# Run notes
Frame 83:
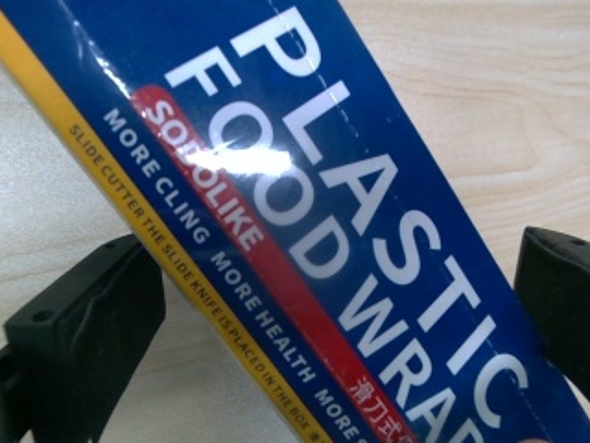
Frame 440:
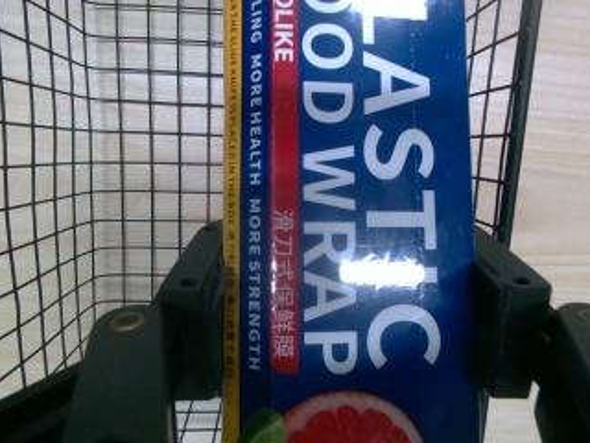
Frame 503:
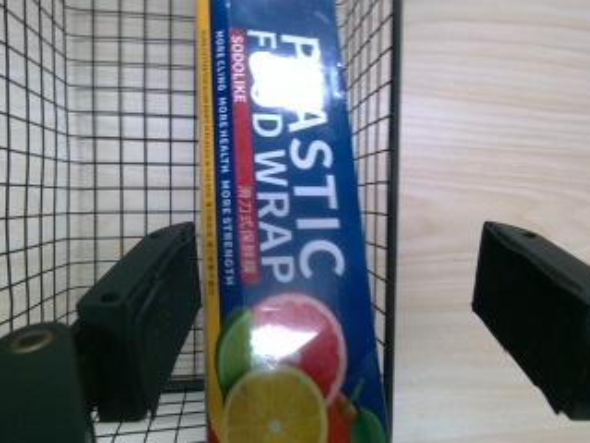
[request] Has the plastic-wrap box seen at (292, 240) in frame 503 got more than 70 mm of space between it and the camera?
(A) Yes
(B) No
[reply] (A) Yes
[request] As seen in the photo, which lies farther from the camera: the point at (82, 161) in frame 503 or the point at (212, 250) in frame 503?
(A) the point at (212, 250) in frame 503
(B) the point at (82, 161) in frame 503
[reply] (B) the point at (82, 161) in frame 503
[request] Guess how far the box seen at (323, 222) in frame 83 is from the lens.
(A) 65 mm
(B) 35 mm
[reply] (A) 65 mm
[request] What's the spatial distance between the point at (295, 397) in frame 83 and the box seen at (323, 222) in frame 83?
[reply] 29 mm
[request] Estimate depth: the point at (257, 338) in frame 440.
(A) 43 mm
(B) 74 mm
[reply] (B) 74 mm
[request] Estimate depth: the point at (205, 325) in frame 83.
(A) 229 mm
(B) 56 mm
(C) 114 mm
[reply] (C) 114 mm
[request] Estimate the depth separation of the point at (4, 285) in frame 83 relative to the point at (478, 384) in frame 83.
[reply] 26 mm
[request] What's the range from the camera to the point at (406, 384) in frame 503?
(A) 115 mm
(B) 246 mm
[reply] (B) 246 mm
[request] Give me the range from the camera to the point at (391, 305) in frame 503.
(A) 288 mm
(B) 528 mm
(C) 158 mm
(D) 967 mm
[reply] (C) 158 mm
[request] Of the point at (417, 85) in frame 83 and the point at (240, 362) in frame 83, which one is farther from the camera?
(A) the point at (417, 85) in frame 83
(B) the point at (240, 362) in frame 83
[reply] (A) the point at (417, 85) in frame 83
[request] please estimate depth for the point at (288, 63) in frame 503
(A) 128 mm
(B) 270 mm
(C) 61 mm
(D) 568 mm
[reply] (A) 128 mm
